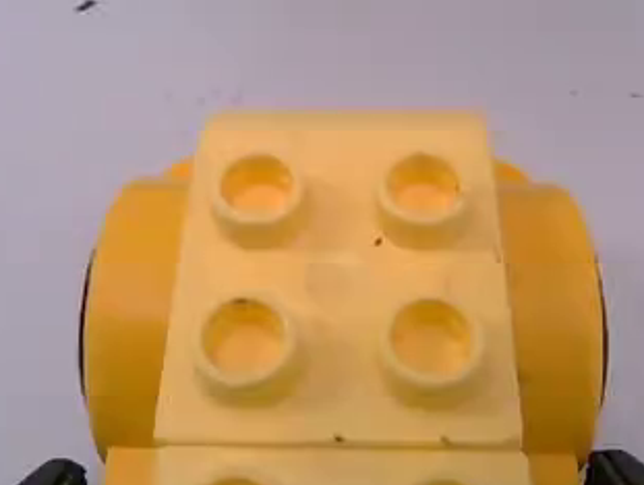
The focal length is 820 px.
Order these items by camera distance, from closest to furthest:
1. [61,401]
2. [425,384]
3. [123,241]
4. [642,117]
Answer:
1. [425,384]
2. [123,241]
3. [61,401]
4. [642,117]

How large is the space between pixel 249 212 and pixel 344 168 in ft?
0.035

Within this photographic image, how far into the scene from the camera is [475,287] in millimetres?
75

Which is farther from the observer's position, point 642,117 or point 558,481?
point 642,117

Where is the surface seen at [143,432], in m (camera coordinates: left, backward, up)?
(0.019, -0.086, -0.020)

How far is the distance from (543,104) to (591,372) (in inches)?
2.94

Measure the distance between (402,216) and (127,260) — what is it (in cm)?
3.1

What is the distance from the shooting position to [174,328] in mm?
75

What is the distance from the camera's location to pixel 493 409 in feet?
0.227

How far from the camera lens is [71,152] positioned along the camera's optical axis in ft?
0.457

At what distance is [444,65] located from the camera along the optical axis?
0.149m

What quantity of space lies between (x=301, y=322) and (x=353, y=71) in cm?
8.5

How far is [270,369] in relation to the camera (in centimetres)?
6.9

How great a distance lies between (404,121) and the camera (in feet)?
0.284

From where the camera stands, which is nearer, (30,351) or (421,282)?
(421,282)

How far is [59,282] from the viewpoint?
12.6cm

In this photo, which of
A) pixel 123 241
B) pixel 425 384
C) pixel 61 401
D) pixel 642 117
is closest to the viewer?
pixel 425 384

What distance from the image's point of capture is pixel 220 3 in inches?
6.26

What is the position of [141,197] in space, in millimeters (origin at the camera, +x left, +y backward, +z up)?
(21, -94, 5)

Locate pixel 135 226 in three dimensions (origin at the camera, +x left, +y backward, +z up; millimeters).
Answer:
(21, -91, 2)

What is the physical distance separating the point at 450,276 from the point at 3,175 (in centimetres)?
9.1

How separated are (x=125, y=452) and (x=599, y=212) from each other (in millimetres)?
84

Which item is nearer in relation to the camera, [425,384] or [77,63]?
[425,384]
